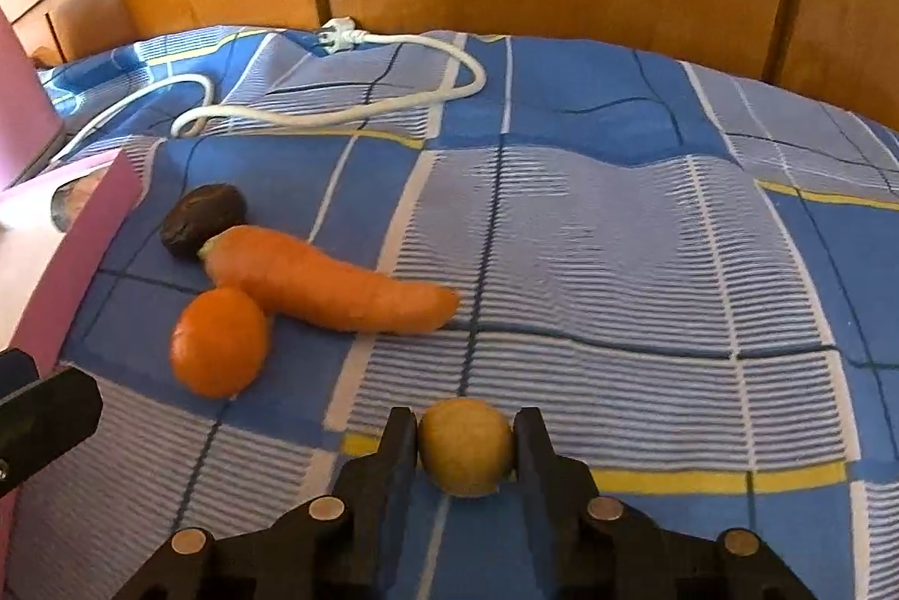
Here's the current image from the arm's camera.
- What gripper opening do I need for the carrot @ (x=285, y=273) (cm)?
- Approx. 2.3cm
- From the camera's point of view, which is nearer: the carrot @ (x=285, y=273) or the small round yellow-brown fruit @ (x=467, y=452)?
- The small round yellow-brown fruit
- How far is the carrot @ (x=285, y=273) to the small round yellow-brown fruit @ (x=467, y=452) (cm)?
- Approx. 8.7cm
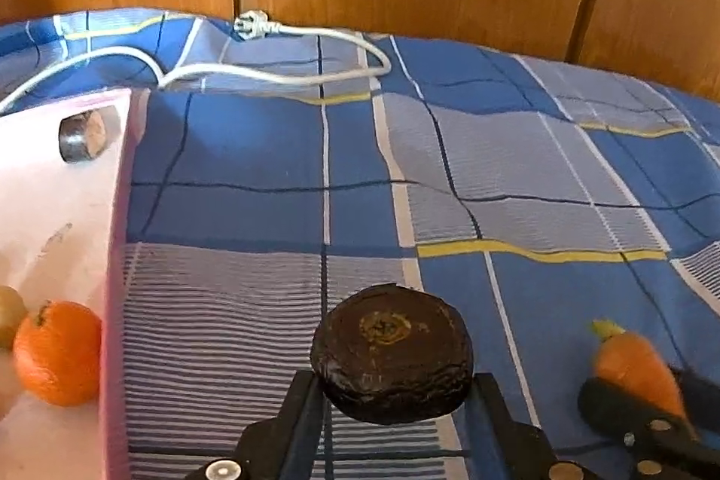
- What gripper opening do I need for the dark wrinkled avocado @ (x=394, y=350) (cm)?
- Approx. 4.1cm
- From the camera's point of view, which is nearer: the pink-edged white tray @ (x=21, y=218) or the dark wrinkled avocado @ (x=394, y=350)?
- The dark wrinkled avocado
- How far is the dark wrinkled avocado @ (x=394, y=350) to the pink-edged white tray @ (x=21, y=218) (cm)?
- Approx. 23.5cm
